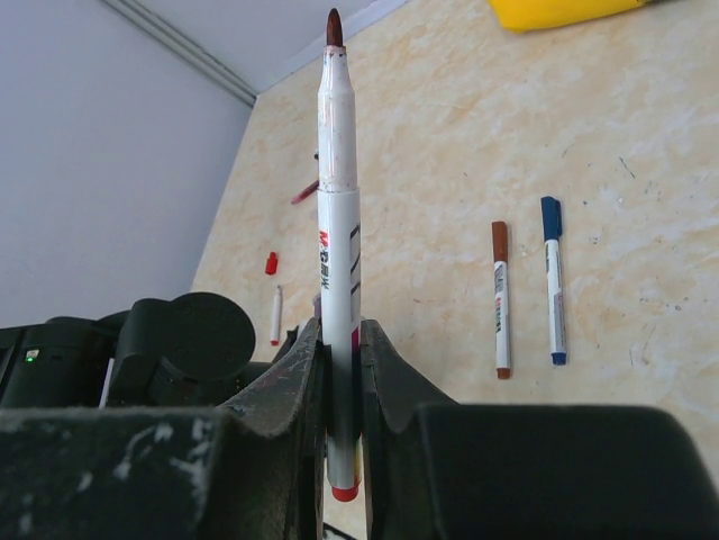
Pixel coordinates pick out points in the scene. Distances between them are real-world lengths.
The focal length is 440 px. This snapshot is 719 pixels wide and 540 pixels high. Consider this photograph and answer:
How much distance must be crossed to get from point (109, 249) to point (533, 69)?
0.741 meters

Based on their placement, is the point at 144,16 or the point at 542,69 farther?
the point at 144,16

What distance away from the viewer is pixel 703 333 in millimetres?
269

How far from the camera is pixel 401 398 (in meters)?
0.087

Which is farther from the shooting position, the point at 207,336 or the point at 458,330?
the point at 458,330

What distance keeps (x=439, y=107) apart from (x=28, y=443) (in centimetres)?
54.6

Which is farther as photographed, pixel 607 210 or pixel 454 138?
pixel 454 138

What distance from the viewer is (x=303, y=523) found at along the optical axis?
0.074 m

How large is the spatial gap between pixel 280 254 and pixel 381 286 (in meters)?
0.223

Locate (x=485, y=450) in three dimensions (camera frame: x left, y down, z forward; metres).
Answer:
(-0.010, 0.013, 0.033)

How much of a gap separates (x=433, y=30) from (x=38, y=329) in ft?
1.861

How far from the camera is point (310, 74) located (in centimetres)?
81.3

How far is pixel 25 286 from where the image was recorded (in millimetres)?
705

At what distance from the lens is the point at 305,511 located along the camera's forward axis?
0.074 m

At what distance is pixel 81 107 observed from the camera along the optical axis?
0.776 meters

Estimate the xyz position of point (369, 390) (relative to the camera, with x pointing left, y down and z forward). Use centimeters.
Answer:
(-0.2, 2.5, 9.6)

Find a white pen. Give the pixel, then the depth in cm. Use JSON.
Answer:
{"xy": [337, 214], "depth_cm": 10.2}

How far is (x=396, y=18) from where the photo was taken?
67.1cm
